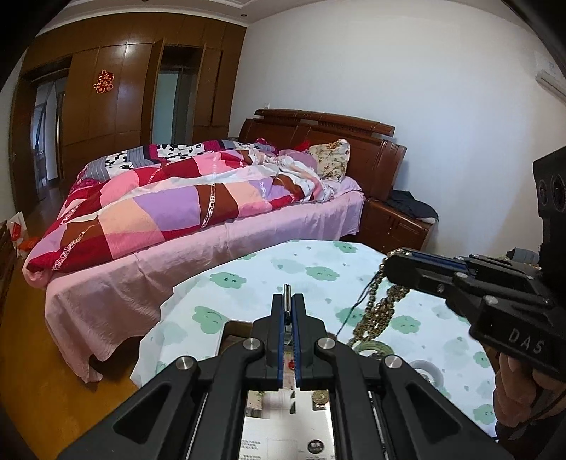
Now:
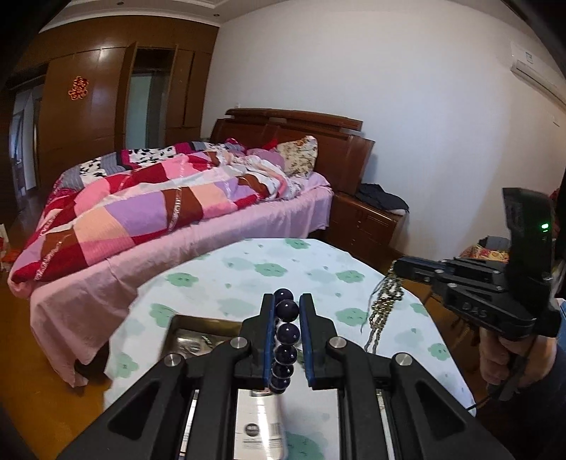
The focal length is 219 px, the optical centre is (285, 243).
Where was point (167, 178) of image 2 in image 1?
[199, 173]
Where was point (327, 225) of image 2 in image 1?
[358, 231]
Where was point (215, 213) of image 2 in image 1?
[250, 212]
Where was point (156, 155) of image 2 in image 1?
[185, 152]
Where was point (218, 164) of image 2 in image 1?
[250, 162]
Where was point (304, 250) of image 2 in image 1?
[352, 254]
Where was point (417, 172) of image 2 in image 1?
[448, 180]
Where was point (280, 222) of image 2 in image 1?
[314, 224]
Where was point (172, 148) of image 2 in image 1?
[201, 145]
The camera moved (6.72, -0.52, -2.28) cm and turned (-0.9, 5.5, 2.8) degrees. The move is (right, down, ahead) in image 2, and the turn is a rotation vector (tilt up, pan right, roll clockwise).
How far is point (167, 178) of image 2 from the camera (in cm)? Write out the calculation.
Match in image 1: (199, 173)
Lens distortion: too large to triangulate
Depth by eye ≈ 96.8 cm
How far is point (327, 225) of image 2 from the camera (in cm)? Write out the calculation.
Match in image 1: (358, 231)
Lens distortion: small
Corrected for the turn = (358, 231) rotated by (0.9, -5.5, -2.8) degrees = (335, 225)
Disparity in x = 335 − 327 = 8 px, too small to triangulate
Depth by eye ≈ 165.5 cm
